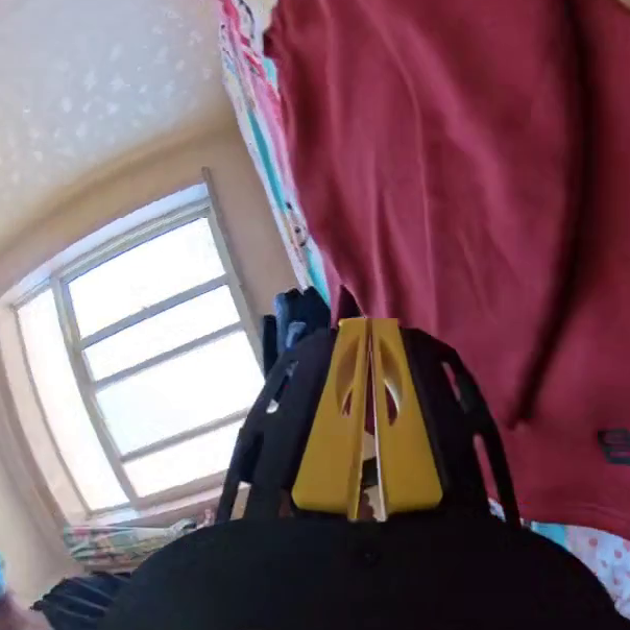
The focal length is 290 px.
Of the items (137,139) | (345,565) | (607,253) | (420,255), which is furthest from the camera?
(137,139)

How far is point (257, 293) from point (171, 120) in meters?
1.04

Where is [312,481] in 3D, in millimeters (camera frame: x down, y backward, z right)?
(39, -61, -2)

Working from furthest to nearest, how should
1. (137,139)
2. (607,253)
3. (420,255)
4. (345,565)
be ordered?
1. (137,139)
2. (420,255)
3. (607,253)
4. (345,565)

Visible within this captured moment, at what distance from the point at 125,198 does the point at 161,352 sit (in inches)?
35.72

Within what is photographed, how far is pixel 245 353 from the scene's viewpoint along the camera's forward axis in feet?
5.30

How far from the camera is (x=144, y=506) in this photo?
153.1cm

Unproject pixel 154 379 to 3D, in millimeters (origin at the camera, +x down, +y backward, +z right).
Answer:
(366, -1606, -974)

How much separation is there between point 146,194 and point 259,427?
1.81m

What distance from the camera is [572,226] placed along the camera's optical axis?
7.8cm

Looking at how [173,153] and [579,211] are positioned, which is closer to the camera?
[579,211]

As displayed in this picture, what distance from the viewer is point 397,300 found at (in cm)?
23.8

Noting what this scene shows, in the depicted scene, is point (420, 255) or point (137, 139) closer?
point (420, 255)

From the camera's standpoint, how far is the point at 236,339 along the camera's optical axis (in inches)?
63.59

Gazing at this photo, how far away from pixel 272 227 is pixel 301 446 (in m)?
1.54

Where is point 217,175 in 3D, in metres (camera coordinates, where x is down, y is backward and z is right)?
(-0.754, -1.470, -0.550)

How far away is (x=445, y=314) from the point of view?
181mm

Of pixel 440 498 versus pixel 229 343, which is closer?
pixel 440 498

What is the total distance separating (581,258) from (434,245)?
9.2cm

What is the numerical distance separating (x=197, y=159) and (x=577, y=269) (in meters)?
1.79

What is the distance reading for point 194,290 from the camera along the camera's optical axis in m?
1.60

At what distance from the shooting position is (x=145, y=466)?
158.4 centimetres

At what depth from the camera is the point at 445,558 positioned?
0.122 feet
